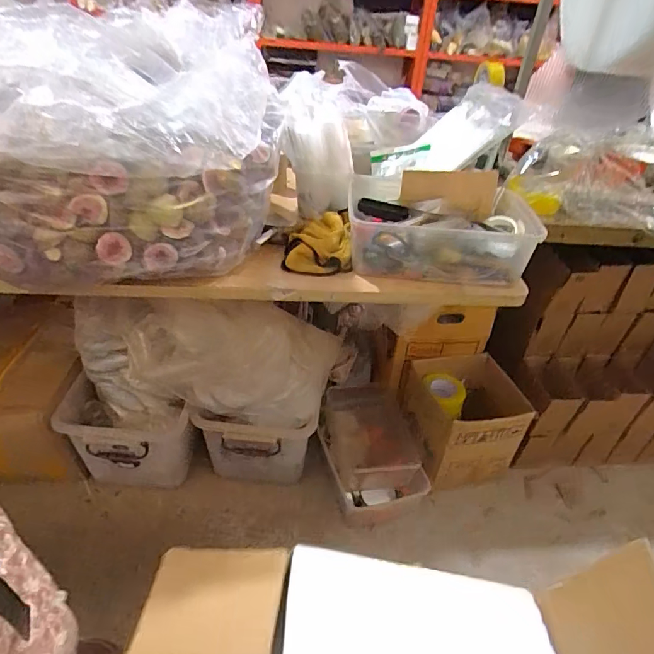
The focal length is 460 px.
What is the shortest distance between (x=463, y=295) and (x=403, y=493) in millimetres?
615

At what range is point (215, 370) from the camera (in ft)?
3.397

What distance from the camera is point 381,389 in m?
1.396

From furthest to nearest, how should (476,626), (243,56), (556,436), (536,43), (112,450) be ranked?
1. (556,436)
2. (112,450)
3. (536,43)
4. (243,56)
5. (476,626)

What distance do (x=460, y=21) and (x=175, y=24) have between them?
1.886 meters

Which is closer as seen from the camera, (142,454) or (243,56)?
(243,56)

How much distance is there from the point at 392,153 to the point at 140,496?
114.2 cm

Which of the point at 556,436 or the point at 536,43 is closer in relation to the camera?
the point at 536,43

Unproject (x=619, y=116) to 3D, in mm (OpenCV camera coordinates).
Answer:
(684, -493, 1068)

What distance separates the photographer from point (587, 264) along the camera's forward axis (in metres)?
1.046

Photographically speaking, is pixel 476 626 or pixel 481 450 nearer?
pixel 476 626

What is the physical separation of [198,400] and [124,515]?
1.542 ft

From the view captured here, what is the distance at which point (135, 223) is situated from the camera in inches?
27.58

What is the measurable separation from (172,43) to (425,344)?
932 mm

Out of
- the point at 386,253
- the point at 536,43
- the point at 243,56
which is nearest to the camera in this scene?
the point at 243,56

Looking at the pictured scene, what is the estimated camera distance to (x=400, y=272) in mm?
861

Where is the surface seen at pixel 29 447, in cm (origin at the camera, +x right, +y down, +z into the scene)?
(-74.5, 30.3, 114.7)

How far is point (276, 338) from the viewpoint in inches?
41.79

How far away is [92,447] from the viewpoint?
116.0 cm

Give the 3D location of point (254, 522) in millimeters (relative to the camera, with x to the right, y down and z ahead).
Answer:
(-198, 531, 1245)

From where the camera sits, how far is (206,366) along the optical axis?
102.4cm

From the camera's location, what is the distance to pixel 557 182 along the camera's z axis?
35.93 inches

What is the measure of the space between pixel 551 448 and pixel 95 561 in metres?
1.273
